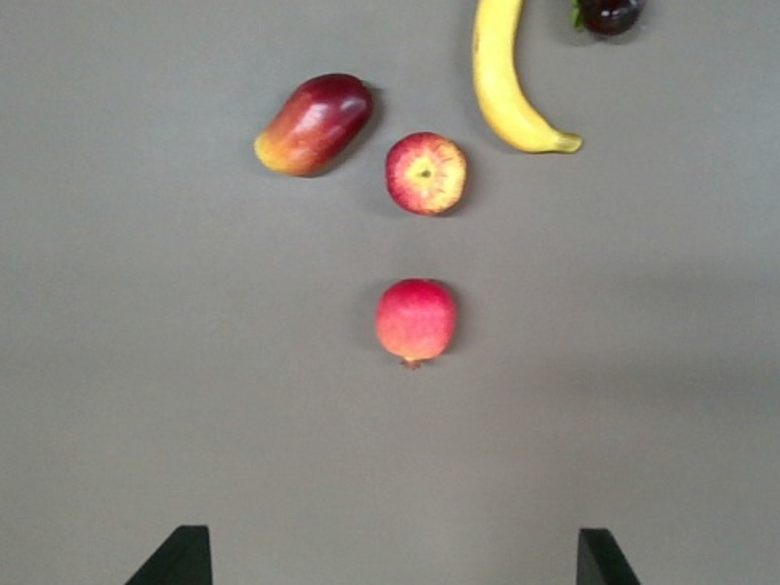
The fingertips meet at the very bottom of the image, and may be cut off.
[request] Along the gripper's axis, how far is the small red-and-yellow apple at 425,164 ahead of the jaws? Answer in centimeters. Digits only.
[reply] 40.2
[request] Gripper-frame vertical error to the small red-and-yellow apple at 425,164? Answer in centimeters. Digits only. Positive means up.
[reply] 16.9
